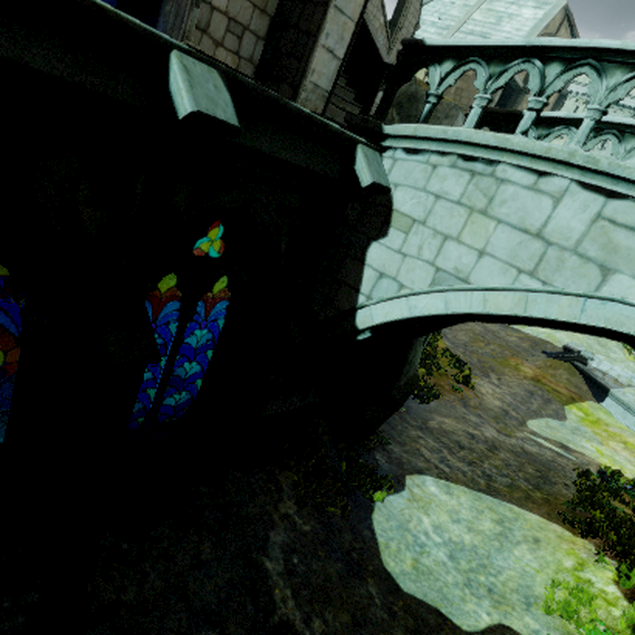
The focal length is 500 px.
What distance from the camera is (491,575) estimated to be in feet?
31.5

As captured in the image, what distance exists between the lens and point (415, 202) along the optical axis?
7391mm

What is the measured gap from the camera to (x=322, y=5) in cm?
801

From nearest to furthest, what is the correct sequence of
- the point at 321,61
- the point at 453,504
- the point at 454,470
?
the point at 321,61 → the point at 453,504 → the point at 454,470

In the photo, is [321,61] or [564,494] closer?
[321,61]

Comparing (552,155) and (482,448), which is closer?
(552,155)

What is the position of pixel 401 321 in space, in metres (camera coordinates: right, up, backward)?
(1.23, -0.09, -7.58)

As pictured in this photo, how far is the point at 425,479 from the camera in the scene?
1176 centimetres

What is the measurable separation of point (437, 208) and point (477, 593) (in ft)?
22.7

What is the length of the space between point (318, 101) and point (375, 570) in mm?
8098

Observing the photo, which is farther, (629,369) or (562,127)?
(629,369)

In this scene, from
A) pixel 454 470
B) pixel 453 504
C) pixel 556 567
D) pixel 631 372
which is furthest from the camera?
pixel 631 372

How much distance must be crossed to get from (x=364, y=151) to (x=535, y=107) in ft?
6.91

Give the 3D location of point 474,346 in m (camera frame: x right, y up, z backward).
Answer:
(8.18, -1.64, -27.01)

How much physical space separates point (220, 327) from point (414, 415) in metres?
9.02

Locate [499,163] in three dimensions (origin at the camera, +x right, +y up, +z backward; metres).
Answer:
(2.28, 1.91, -6.79)

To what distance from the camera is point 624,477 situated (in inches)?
647

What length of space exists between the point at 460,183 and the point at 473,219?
0.51 metres

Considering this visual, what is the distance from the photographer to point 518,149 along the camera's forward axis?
21.4ft

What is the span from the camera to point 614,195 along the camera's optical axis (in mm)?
6134

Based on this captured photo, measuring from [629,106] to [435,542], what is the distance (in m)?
40.1

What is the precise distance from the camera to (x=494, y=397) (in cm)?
1995

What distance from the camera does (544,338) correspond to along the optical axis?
32122 millimetres
